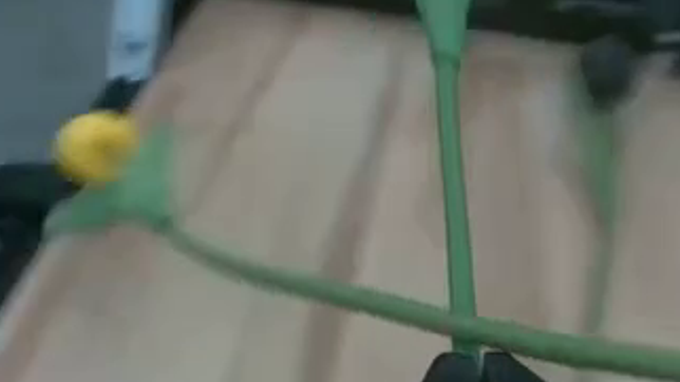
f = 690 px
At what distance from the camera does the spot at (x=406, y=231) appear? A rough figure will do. 34 centimeters.
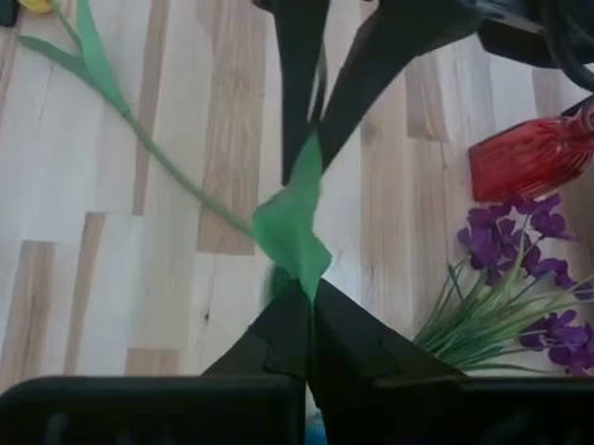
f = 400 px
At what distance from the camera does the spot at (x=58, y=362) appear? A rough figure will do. 27 centimeters.
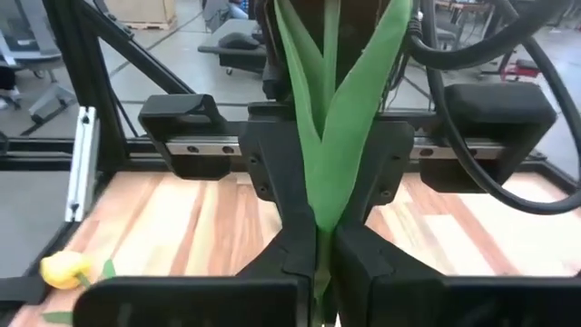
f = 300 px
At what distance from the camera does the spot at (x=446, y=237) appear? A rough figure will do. 38 centimeters.
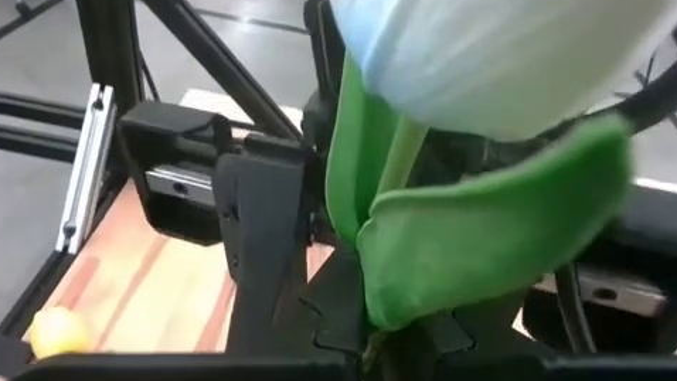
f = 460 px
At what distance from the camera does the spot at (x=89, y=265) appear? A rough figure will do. 39 centimeters.
